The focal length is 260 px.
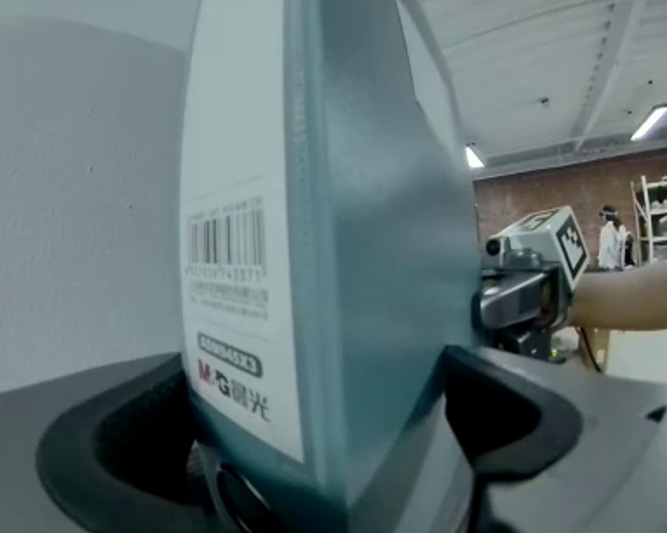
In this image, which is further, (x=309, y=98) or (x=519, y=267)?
(x=519, y=267)

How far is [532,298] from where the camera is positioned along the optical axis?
190 millimetres

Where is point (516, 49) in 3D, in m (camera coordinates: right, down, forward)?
(1.547, -1.734, 1.455)

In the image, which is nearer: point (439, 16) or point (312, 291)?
point (312, 291)

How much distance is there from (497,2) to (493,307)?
215.0 cm

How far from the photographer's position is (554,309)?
213 millimetres

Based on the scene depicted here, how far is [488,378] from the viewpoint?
6.7 cm

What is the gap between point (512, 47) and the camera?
144.4 cm

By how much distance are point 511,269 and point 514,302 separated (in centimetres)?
7.9

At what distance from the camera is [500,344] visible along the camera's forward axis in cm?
22.3

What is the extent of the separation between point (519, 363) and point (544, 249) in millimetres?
216

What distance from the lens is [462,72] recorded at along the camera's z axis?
1848mm

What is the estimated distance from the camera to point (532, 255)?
0.225 meters

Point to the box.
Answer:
(331, 230)

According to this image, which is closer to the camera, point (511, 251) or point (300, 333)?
point (300, 333)

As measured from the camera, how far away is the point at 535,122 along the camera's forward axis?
2.697 m

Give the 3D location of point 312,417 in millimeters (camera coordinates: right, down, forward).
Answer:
(-4, 27, 44)
